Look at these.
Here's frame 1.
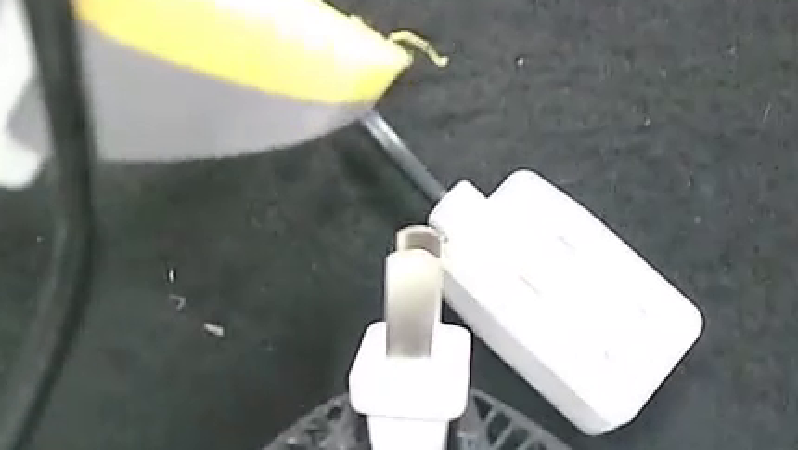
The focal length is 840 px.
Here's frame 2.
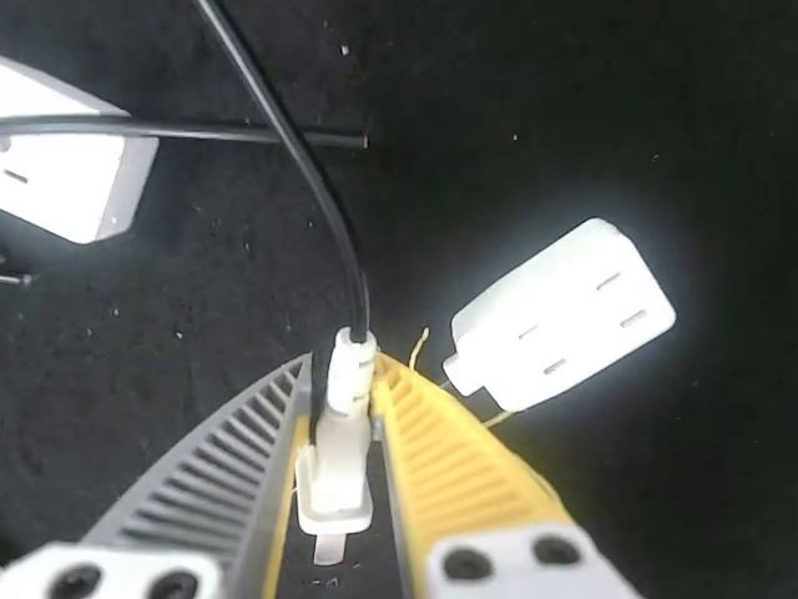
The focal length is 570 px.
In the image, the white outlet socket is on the left.
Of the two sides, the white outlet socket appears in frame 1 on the right.
